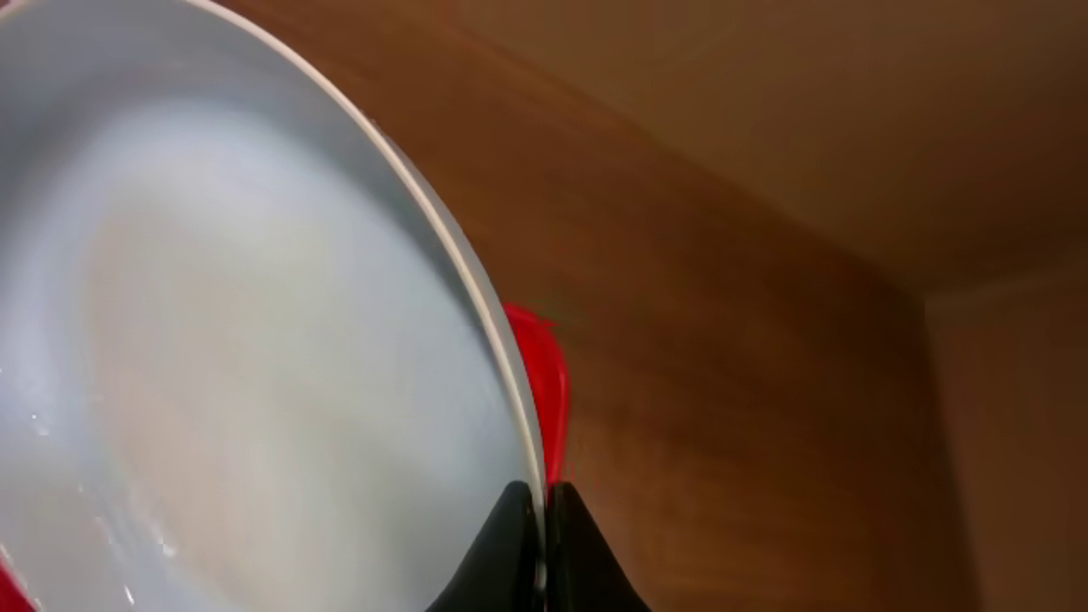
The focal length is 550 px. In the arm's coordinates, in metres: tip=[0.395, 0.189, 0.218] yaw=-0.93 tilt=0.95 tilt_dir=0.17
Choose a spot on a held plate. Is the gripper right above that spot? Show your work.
Held plate: pixel (223, 340)
Going straight down, the gripper lands at: (294, 516)
Gap right in the image ≈ -0.051 m
Gap up in the image ≈ 0.032 m
Image right, in the arm's axes = (cos(yaw), sin(yaw)) = (cos(-0.93), sin(-0.93)) = (0.598, -0.802)
Image up, in the arm's axes = (-sin(yaw), cos(yaw)) = (0.802, 0.598)
Move = gap right × image right + gap up × image up = -0.051 × (0.598, -0.802) + 0.032 × (0.802, 0.598) = (-0.005, 0.060) m
New position = tip + move = (0.395, 0.189) + (-0.005, 0.060) = (0.390, 0.249) m
Length of the move = √((-0.005)² + 0.060²) = 0.060 m
Lined up (within 0.02 m)? 0.060 ≥ 0.02, so no
